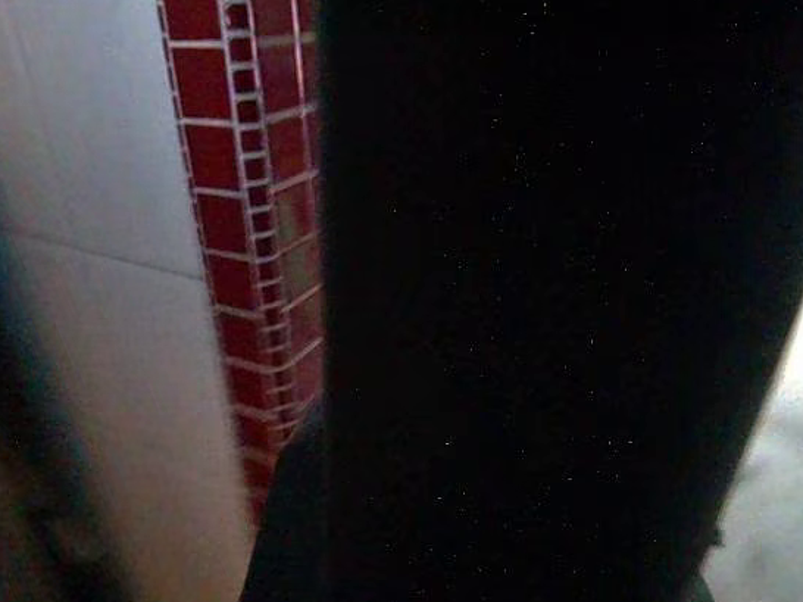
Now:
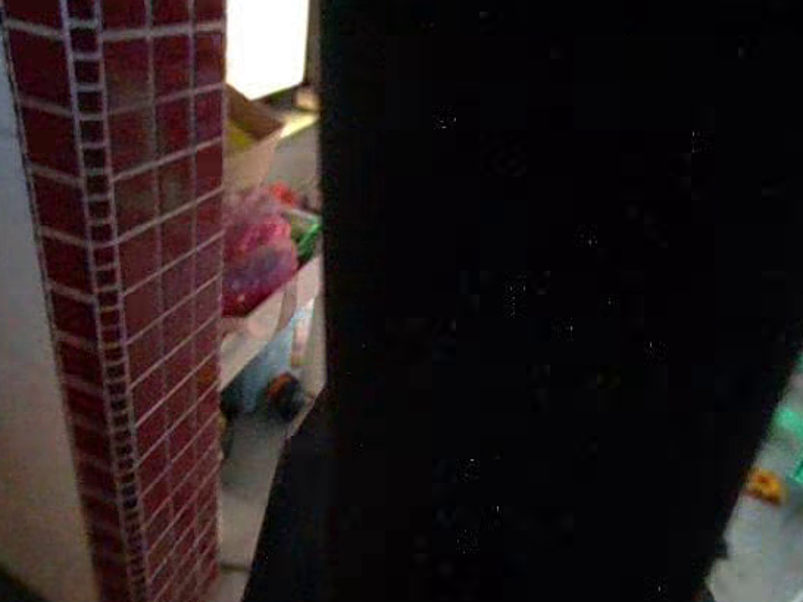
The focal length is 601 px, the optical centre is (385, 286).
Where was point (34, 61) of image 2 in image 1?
[218, 217]
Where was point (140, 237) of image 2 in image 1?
[308, 356]
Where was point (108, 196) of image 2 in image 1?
[281, 326]
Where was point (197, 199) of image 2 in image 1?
hidden
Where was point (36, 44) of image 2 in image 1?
[219, 205]
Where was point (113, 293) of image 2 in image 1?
[288, 411]
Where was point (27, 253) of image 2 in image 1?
[214, 380]
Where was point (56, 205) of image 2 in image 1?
[239, 338]
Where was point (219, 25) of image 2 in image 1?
hidden
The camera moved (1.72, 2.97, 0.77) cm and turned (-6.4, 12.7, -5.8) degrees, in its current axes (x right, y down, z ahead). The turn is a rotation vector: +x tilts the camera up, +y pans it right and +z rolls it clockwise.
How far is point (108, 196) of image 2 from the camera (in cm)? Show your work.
Match in image 1: (281, 326)
Lens distortion: small
Without the rotation = (281, 326) rotated by (6.4, -12.7, 5.8) degrees = (136, 241)
Disparity in y = 241 − 196 = 45 px
Pixels from centre = 241 − 286 = -45 px
Depth = (focal length × move down − pixels from centre × move ahead) ÷ disparity = (601 × 2.97 − (-45) × 0.77) ÷ 45 = (1784.97 − (-34.65)) ÷ 45 = 1819.62 ÷ 45 = 40.4 cm
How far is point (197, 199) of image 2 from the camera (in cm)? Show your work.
Match in image 1: hidden, so can't triangulate
Depth ≈ 51.2 cm
